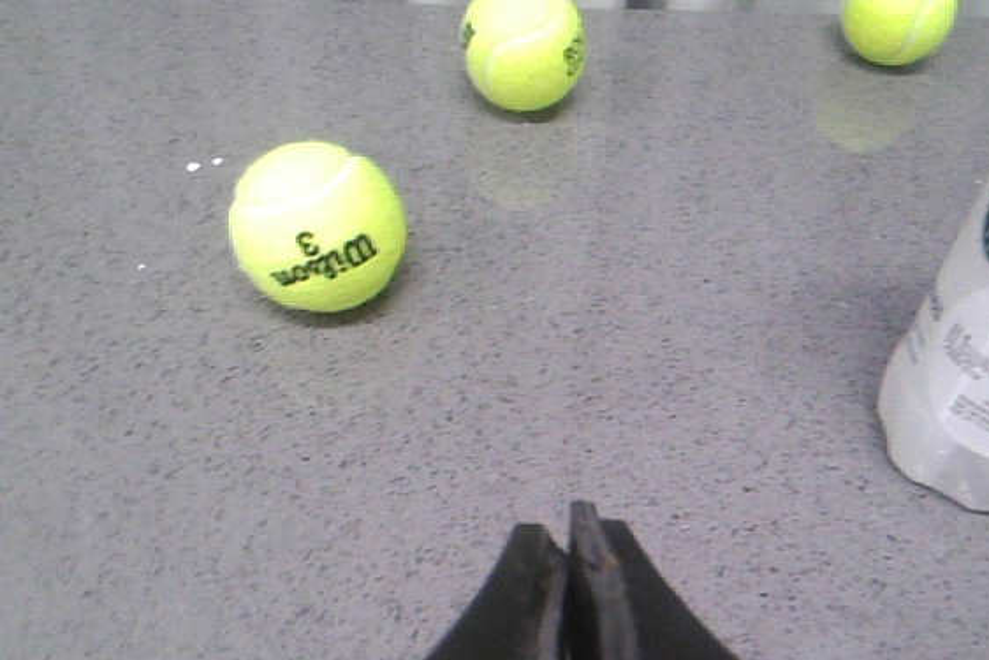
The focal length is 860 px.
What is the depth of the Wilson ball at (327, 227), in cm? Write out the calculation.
Physical span ≈ 6.8 cm
Edges: (229, 227), (405, 227)
Span in the image = 405 − 229 = 176 px
Distance = focal length × physical span / span in the image = 860 × 6.8 / 176 = 33.2 cm
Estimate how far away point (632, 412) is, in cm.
35.2
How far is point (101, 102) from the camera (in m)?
0.477
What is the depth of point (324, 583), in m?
0.291
